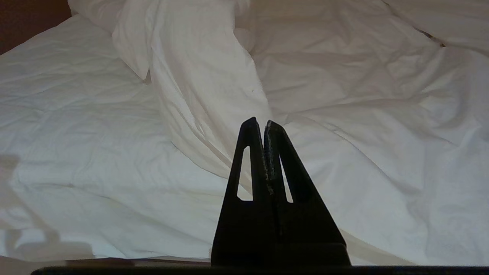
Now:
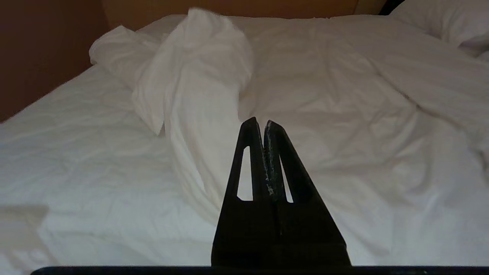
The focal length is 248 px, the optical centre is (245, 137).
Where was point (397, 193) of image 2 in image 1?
[426, 129]
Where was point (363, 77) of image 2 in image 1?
[376, 18]
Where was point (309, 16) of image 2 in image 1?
out of view
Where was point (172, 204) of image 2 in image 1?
[161, 150]
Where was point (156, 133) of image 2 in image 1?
[142, 77]
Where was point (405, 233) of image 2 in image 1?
[436, 173]
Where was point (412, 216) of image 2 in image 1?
[445, 154]
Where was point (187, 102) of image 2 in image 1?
[171, 20]
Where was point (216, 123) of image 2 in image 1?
[207, 42]
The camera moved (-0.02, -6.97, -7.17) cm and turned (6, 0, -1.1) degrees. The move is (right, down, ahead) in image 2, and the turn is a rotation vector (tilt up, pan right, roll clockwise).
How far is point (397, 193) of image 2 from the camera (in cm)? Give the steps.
In image 1: (426, 129)
Lens distortion: small
Without the rotation = (426, 129) rotated by (-6, 0, 1.1) degrees = (426, 158)
Shift in y = 158 - 193 = -35 px
Pixels from centre = 158 - 137 = 21 px
Depth = (focal length · move down - pixels from centre · move ahead) / shift = (248 · (-6.97) - 21 · (-7.17)) / (-35) = (-1728.56 - (-150.57)) / (-35) = -1577.99 / (-35) = 45.1 cm
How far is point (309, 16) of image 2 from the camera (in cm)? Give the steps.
In image 1: out of view, so can't triangulate
Depth ≈ 227.7 cm
